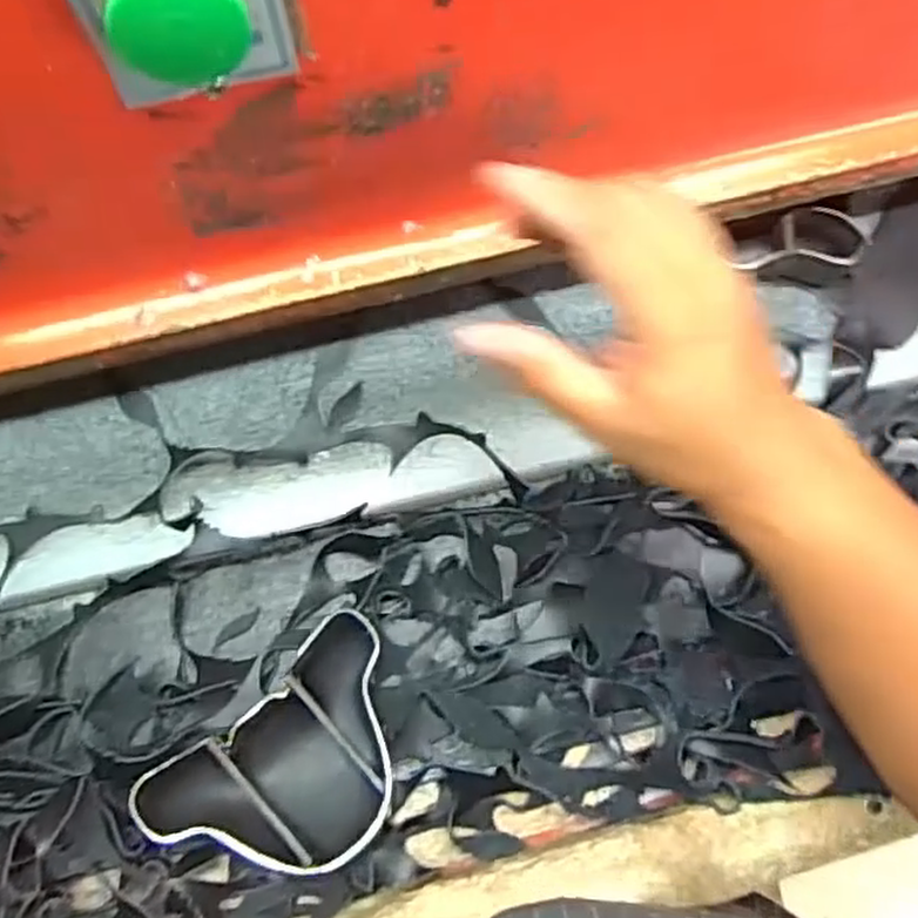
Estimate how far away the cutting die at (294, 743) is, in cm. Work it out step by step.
Opposite edges: (142, 835), (378, 634)
True size ~ 15.4 cm
Size in pixels = sqrt((378 - 142)**2 + (835 - 634)**2) = 310 px
Focal length ~ 850 px
Depth = focal length * true size / size in pixels = 850 * 15.4 / 310 = 42.2 cm
